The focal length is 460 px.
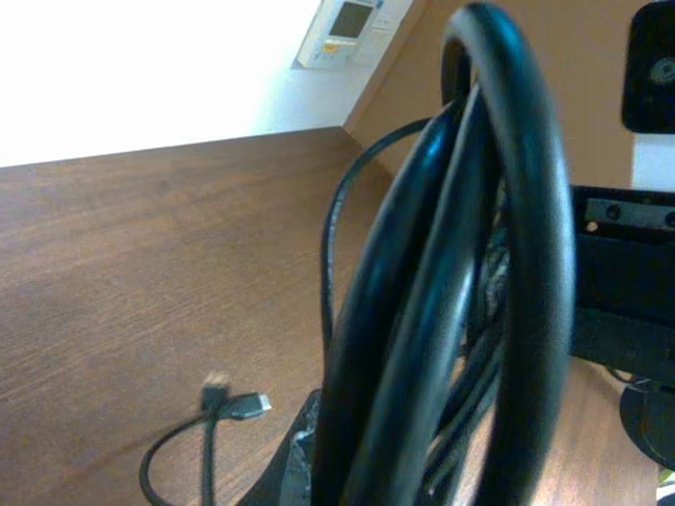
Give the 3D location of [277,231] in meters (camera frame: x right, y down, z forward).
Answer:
(-0.080, -0.029, 0.621)

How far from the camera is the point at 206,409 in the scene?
0.408m

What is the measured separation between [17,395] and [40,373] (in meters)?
0.022

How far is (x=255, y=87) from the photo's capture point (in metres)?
0.668

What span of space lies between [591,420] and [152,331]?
62.3 cm

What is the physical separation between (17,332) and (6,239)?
10.2cm

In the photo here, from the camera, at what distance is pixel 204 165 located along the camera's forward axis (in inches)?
25.26

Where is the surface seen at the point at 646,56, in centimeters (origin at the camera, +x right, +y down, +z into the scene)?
(10.3, -6.6, 14.8)

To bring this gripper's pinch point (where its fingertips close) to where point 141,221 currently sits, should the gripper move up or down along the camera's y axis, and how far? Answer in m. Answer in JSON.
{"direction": "up", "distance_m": 0.069}

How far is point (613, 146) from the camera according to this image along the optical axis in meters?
0.676

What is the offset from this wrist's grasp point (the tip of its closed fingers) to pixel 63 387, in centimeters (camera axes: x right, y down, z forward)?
(-22.0, 7.3, 27.3)

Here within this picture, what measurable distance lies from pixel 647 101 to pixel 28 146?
549 mm

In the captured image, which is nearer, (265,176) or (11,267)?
(11,267)

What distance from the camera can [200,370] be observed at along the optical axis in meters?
0.433

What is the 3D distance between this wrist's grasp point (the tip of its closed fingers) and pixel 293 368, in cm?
40.0

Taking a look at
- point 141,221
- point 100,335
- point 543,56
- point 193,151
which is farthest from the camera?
point 543,56

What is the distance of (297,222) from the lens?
0.654 m

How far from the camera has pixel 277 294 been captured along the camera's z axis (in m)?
0.545

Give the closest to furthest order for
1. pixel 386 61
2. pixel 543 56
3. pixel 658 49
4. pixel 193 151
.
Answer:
pixel 658 49, pixel 193 151, pixel 543 56, pixel 386 61

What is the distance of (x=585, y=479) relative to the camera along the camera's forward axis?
573 mm

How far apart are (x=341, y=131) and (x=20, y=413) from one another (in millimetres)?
729

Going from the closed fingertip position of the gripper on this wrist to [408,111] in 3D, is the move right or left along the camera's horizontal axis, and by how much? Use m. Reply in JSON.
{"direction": "right", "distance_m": 0.133}

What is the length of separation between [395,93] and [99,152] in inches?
21.11

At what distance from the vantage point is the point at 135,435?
368 mm

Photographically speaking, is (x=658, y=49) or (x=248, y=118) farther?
(x=248, y=118)

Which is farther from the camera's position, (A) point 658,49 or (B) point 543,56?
(B) point 543,56

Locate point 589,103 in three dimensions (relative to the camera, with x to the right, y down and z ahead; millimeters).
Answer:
(385, -228, 680)
